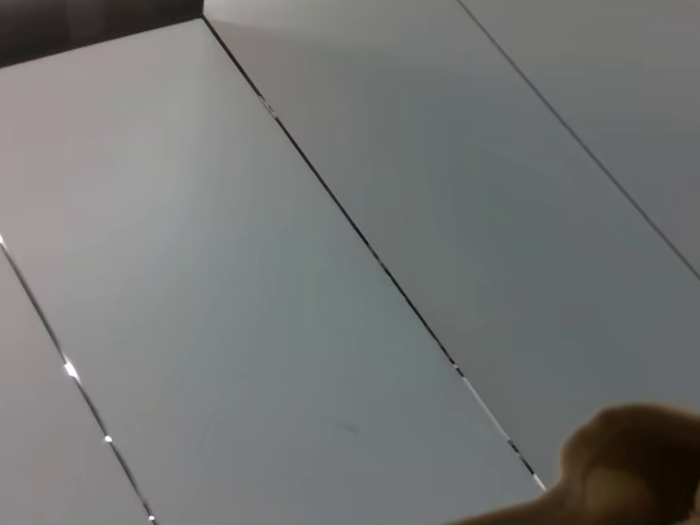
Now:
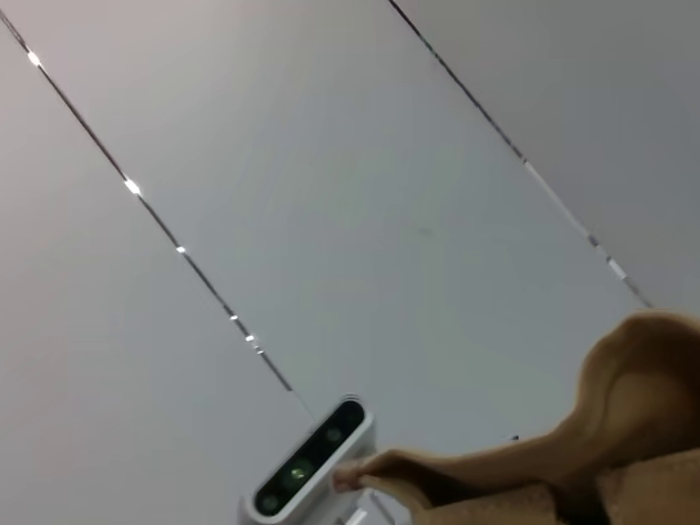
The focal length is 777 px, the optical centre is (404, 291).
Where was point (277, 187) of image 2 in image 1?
[218, 383]
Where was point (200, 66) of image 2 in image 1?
[161, 262]
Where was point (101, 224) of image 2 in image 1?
[28, 403]
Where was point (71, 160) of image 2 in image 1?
[12, 336]
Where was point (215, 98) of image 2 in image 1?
[171, 293]
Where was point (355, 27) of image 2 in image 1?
[315, 245]
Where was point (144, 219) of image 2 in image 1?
[75, 402]
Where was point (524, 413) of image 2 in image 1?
out of view
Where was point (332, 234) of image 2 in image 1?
[268, 436]
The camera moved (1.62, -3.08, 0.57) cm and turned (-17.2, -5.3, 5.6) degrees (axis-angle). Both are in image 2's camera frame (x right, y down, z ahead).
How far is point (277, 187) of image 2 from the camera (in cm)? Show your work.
Same point in image 1: (218, 383)
Lens distortion: small
With the camera's turn undone = (218, 383) rotated by (17.2, 5.3, -5.6) degrees = (290, 163)
Shift in y = 163 - 187 = -24 px
Pixels from centre = 163 - 291 = -128 px
Depth = (focal length × move down - pixels from centre × move ahead) / shift = (777 × (-3.08) - (-128) × 0.57) / (-24) = (-2393.16 - (-72.96)) / (-24) = -2320.2 / (-24) = 96.7 cm
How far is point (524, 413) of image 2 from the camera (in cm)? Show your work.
Same point in image 1: out of view, so can't triangulate
Depth ≈ 93.3 cm
